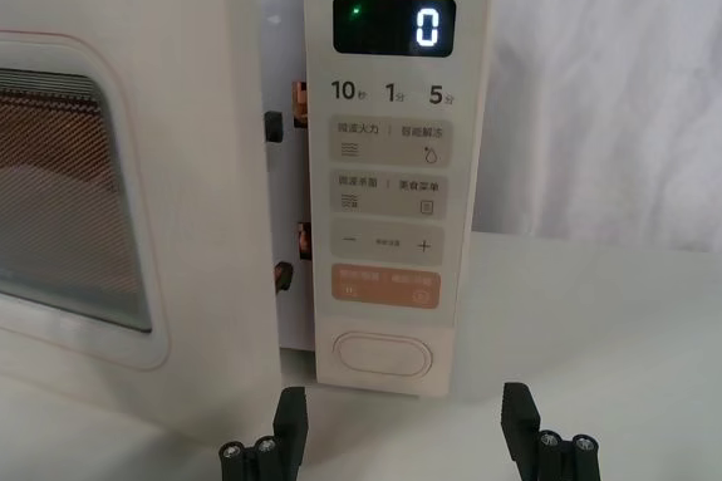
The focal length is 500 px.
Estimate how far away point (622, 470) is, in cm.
27.0
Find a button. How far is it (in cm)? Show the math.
Location: (366, 352)
Edges: (334, 348), (431, 360)
Apparent size = √((431 − 334)² + (360 − 348)²) = 98 px
True size ≈ 5.7 cm
Distance = focal length × true size ÷ apparent size = 500 × 5.7 ÷ 98 = 29.1 cm
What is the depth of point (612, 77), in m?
0.536
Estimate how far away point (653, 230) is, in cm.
60.0
